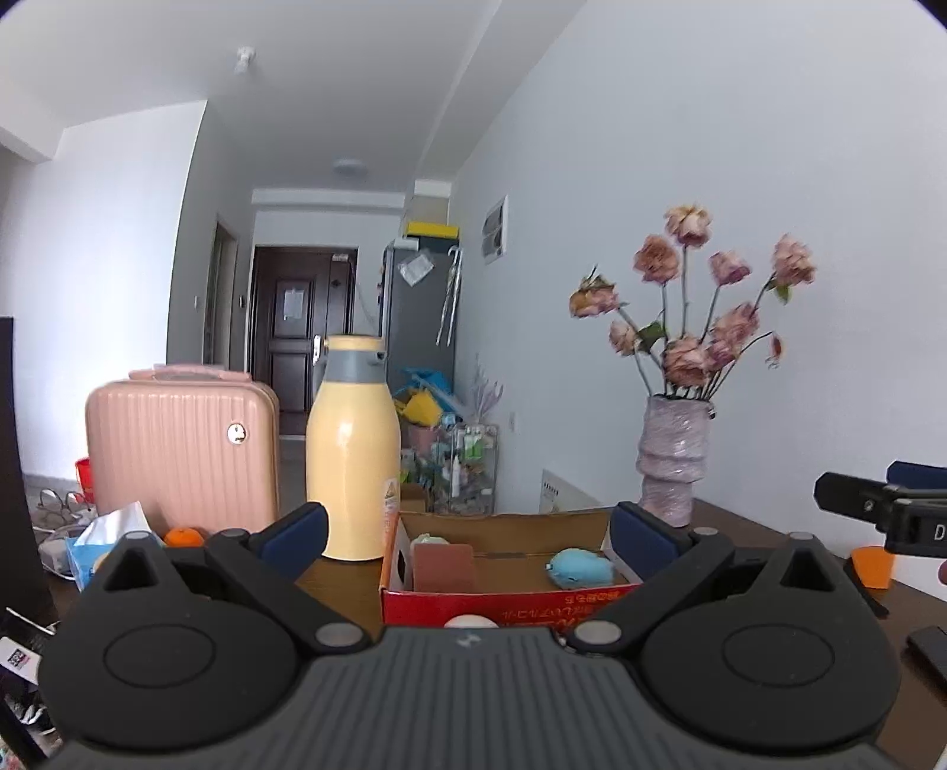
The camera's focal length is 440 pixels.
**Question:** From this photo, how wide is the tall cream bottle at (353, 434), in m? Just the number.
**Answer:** 0.132

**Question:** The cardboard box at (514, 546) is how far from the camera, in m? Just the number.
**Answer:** 0.627

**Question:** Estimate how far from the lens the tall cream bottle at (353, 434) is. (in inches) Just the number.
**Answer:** 22.5

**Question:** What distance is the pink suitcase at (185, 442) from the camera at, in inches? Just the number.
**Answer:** 20.0

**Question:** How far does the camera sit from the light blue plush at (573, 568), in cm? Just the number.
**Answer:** 52.8

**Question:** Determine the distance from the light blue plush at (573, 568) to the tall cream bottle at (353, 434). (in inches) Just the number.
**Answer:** 13.3

